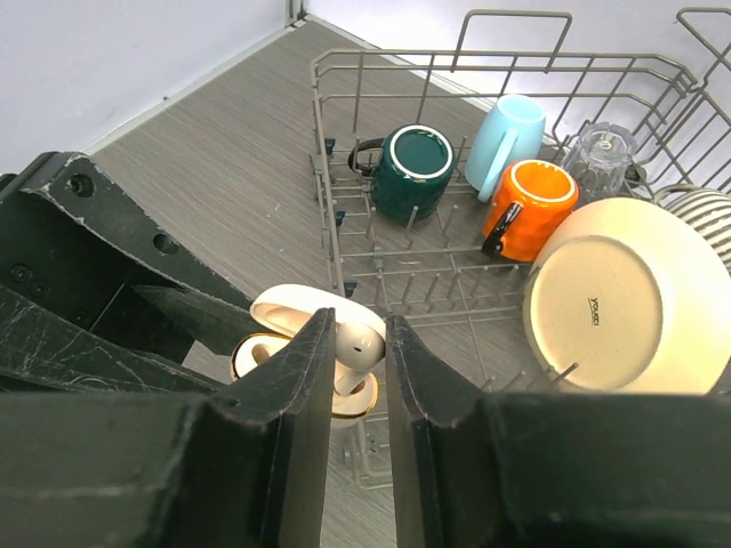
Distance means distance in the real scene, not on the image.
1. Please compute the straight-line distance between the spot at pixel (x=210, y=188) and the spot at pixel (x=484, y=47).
The 3D distance between the spot at pixel (x=210, y=188) and the spot at pixel (x=484, y=47) comes to 0.479 meters.
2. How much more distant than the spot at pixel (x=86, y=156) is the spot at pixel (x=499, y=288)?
The difference in camera distance, the spot at pixel (x=499, y=288) minus the spot at pixel (x=86, y=156), is 0.386 meters.
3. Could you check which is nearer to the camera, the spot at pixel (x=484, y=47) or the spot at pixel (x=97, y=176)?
When the spot at pixel (x=484, y=47) and the spot at pixel (x=97, y=176) are compared by distance to the camera, the closer is the spot at pixel (x=97, y=176).
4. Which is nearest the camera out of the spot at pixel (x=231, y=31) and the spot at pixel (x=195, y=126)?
Checking the spot at pixel (x=231, y=31) against the spot at pixel (x=195, y=126), the one with less depth is the spot at pixel (x=195, y=126).
